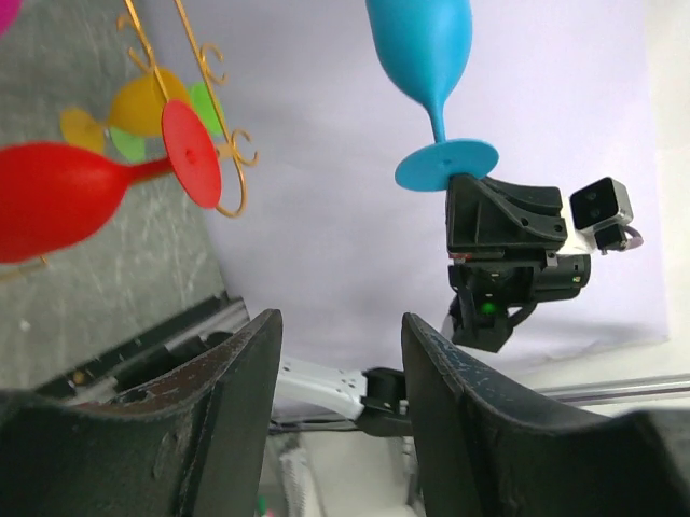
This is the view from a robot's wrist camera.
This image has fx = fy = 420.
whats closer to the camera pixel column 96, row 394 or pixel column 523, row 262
The closer one is pixel column 523, row 262.
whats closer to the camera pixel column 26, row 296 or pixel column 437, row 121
The closer one is pixel column 437, row 121.
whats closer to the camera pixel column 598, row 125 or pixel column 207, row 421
The closer one is pixel column 207, row 421.
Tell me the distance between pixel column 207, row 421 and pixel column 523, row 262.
Straight line: 36 centimetres.
